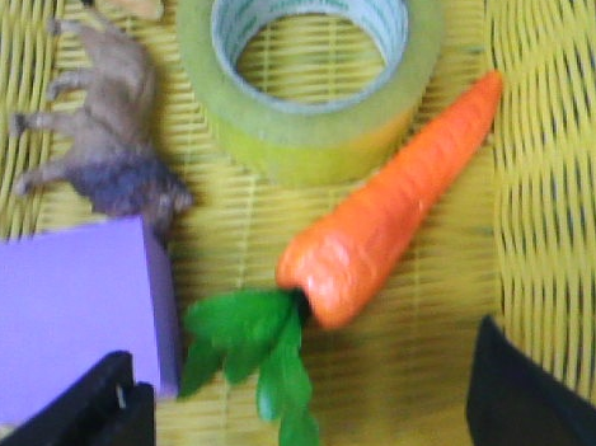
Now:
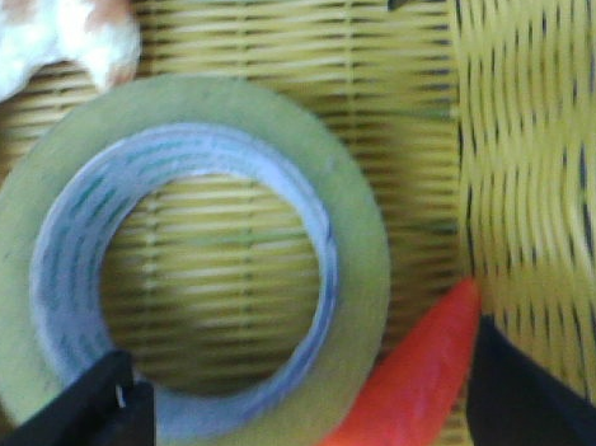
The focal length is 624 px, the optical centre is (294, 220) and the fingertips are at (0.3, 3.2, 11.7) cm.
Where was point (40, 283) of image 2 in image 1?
[216, 26]
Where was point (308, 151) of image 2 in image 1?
out of view
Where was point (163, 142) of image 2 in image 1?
out of view
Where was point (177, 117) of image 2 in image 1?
out of view
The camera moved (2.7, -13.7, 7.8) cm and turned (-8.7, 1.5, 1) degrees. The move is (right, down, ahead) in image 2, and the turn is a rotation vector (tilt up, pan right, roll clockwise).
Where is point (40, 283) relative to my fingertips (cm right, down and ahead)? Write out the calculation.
Same point in image 1: (216, 26)
Lens distortion: small
With the camera's turn undone = (216, 26) rotated by (8.7, -1.5, -1) degrees = (189, -83)
Parallax in y = -83 − 283 = -366 px
Pixels from centre = -83 − 220 = -303 px
Depth = (focal length × move down − pixels from centre × move ahead) ÷ parallax = (624 × (-13.7) − (-303) × 7.8) ÷ (-366) = (-8548.8 − (-2363.4)) ÷ (-366) = -6185.4 ÷ (-366) = 16.9 cm
Right of the camera = (x − centre x) × depth ÷ focal length = (40 − 294) × 16.9 ÷ 624 = -6.9 cm
Down from the camera = (y − centre y) × depth ÷ focal length = (283 − 220) × 16.9 ÷ 624 = 1.7 cm
Offset = (right, down, depth) − fingertips = (-6.9, 1.7, 16.9) − (0.3, 3.2, 11.7) = (-7.2, -1.5, 5.2) cm
Between the fingers? no
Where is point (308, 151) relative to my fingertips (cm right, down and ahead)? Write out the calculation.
Same point in image 1: out of view, so can't triangulate
Depth by eye ≈ 17.4 cm
Right of the camera = (x − centre x) × depth ÷ focal length = (308 − 294) × 17.4 ÷ 624 = 0.4 cm
Down from the camera = (y − centre y) × depth ÷ focal length = (151 − 220) × 17.4 ÷ 624 = -1.9 cm
Offset = (right, down, depth) − fingertips = (0.4, -1.9, 17.4) − (0.3, 3.2, 11.7) = (0.1, -5.1, 5.7) cm
Between the fingers? no
